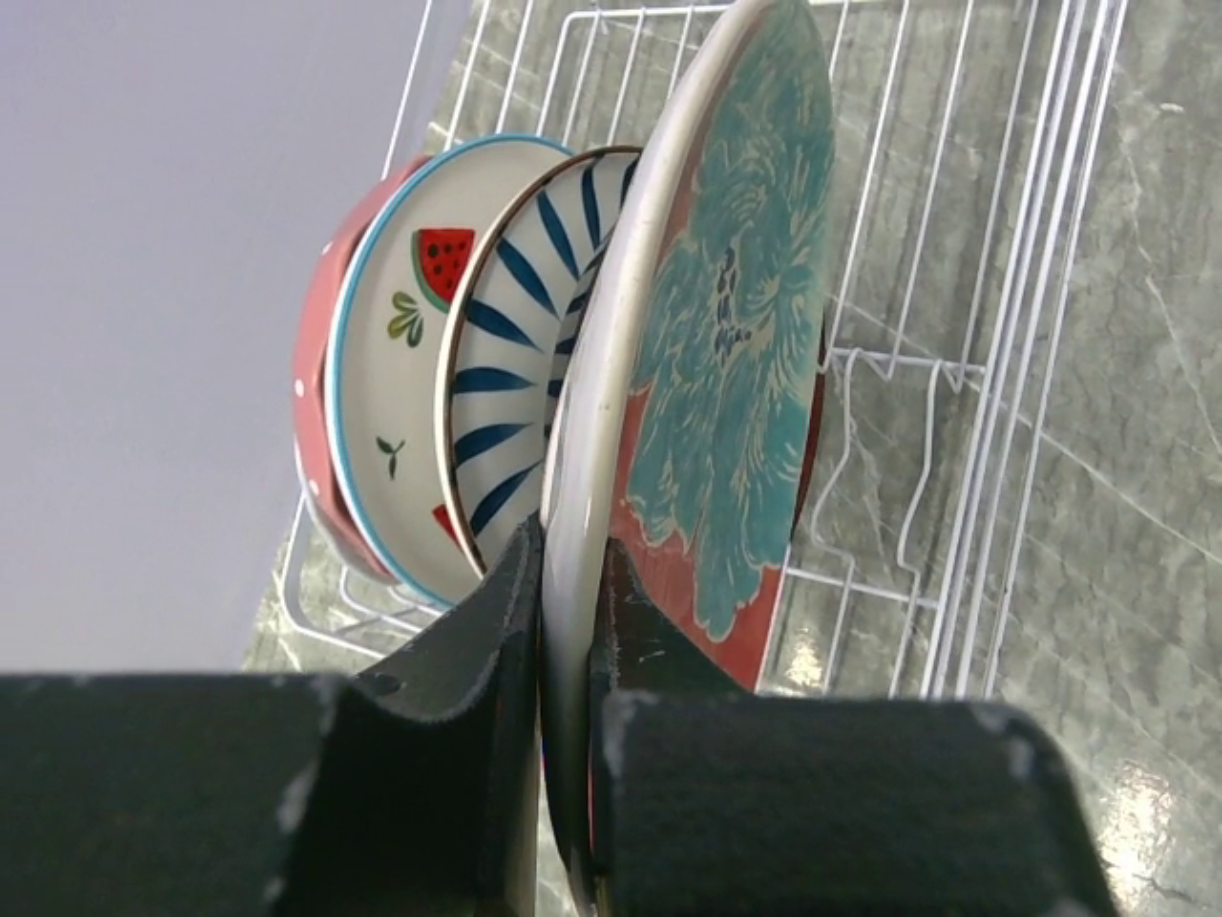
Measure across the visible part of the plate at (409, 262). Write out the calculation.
Real size ≈ 16.0 cm
Edge pixels: (381, 560), (471, 141)
Size in the image = sqrt((471 - 381)^2 + (560 - 141)^2) = 429 px
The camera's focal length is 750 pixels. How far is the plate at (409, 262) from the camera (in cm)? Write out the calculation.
Depth = focal length * real size / size in the image = 750 * 16.0 / 429 = 28.0 cm
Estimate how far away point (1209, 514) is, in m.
0.322
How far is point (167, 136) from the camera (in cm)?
37.2
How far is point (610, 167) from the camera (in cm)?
28.6
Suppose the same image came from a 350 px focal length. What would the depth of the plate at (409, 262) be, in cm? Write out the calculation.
Depth = focal length * real size / size in the image = 350 * 16.0 / 429 = 13.1 cm
